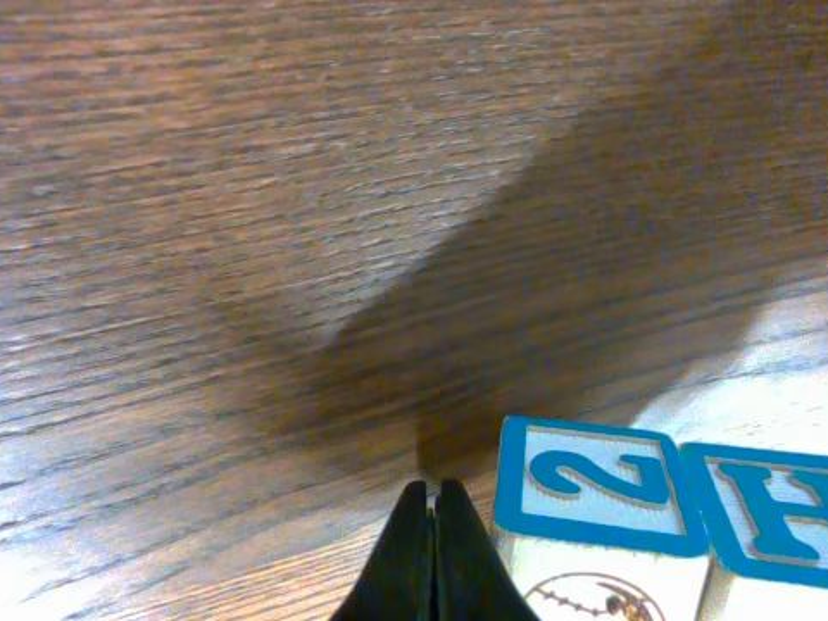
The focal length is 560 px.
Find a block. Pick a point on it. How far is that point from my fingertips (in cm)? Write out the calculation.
Where the fingertips would meet: pixel (436, 510), depth ~ 9.5 cm
Block: pixel (599, 528), depth ~ 7.6 cm
Ahead = object depth - fingertip depth = 7.6 - 9.5 = -1.9 cm
Right of the fingertips ~ 2.3 cm
Down from the fingertips ~ -0.4 cm
Straight-line distance = sqrt(ahead**2 + right**2 + down**2) = sqrt((-1.9)**2 + 2.3**2 + (-0.4)**2) = 3.0 cm
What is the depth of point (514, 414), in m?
0.106
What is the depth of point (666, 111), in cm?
9.5
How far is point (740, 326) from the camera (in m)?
0.120
